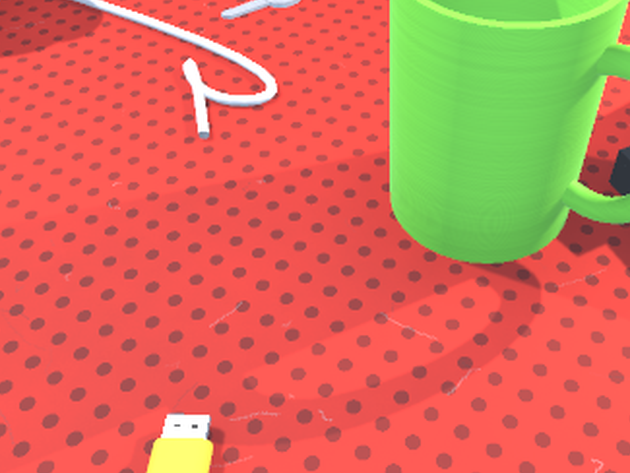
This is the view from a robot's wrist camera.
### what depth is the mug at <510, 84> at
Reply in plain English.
Relative to the camera, the mug at <510, 84> sits at a depth of 207 mm.

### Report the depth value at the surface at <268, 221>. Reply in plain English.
The z-distance from the camera to the surface at <268, 221> is 297 mm.

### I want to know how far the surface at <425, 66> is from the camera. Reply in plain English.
In camera coordinates, the surface at <425, 66> has a depth of 219 mm.

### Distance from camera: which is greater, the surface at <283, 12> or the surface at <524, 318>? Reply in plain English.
Checking the surface at <283, 12> against the surface at <524, 318>, the farther from the camera turns out to be the surface at <283, 12>.

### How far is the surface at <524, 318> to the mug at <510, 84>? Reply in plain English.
Taking depth into account, the surface at <524, 318> and the mug at <510, 84> are 92 mm apart.

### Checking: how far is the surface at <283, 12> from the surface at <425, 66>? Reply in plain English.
A string stretched from the surface at <283, 12> to the surface at <425, 66> would measure 205 mm.

